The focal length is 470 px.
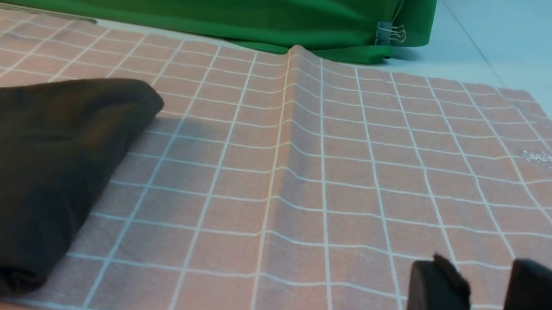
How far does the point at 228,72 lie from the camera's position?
57.0cm

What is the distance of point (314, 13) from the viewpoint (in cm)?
65.1

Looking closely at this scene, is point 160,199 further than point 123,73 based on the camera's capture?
No

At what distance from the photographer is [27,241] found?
27.3 centimetres

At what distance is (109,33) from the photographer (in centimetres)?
62.1

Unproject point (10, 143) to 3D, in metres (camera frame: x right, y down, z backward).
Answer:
(-0.185, -0.008, -0.342)

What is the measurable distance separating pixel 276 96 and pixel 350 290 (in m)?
0.280

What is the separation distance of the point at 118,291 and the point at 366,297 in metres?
0.155

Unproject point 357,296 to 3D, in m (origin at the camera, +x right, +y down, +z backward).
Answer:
(0.053, 0.093, -0.303)

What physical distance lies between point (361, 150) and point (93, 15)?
0.436 metres

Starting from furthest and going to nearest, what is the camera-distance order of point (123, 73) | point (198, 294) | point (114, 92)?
point (123, 73), point (114, 92), point (198, 294)

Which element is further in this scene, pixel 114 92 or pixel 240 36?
pixel 240 36

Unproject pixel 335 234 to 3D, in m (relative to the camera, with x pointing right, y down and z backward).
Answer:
(0.045, 0.060, -0.350)

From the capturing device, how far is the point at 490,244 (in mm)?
362

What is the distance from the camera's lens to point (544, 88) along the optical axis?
65.4cm

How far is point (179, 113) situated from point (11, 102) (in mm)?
142

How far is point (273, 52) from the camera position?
2.110 feet

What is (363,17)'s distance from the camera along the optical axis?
2.146ft

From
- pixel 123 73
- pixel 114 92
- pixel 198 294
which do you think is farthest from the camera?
pixel 123 73

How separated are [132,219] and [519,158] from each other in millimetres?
383

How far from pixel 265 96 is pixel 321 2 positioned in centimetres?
19.5

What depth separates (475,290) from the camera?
319 mm

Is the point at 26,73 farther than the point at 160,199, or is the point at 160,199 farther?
the point at 26,73
